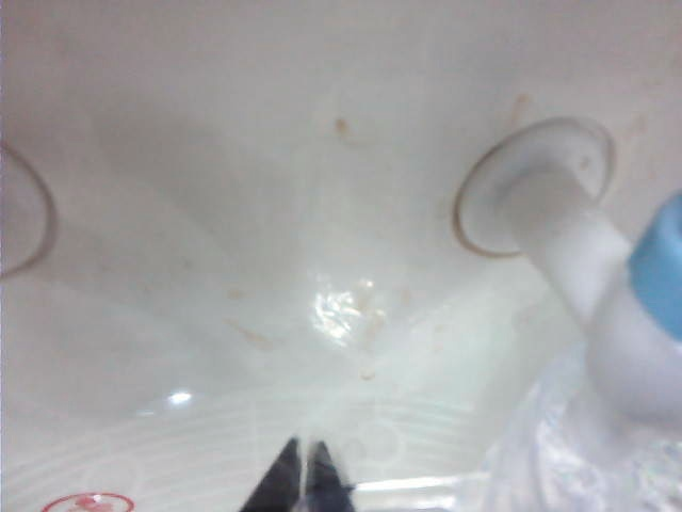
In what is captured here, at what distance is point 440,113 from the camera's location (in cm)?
8.2

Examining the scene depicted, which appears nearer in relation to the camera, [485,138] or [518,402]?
[485,138]

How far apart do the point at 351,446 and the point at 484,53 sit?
0.13 m

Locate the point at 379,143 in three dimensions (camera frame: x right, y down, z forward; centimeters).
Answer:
(0.5, -2.0, 8.3)

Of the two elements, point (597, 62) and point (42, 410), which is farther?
point (42, 410)

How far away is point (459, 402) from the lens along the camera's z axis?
0.16 m

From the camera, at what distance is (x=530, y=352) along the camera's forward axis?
0.14 meters

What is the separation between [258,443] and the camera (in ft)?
0.47

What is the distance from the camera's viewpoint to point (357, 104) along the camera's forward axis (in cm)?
7.7

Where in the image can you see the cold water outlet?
(629, 309)

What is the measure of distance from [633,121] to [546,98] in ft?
0.07

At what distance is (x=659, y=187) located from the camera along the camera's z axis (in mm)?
107

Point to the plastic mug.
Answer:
(581, 449)

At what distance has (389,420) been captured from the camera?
0.15 meters

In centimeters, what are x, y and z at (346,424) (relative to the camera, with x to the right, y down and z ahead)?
(-0.1, 5.1, 15.0)

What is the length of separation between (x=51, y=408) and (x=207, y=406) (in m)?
0.03

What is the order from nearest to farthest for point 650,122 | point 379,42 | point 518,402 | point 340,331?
point 379,42 < point 650,122 < point 340,331 < point 518,402

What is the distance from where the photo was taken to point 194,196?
8.2 centimetres

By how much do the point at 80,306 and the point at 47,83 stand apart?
0.143ft
